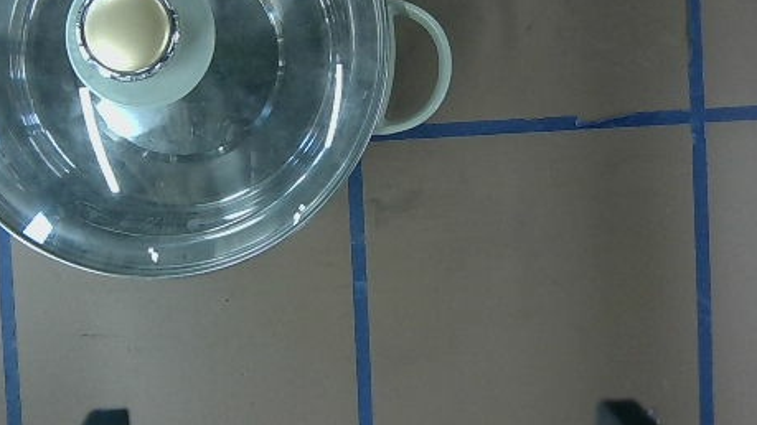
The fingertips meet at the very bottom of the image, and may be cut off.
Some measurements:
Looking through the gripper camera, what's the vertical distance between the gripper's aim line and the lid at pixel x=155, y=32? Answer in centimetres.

9 cm up

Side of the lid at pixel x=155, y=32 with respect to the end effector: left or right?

Left

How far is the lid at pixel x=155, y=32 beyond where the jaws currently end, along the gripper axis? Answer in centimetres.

17 cm

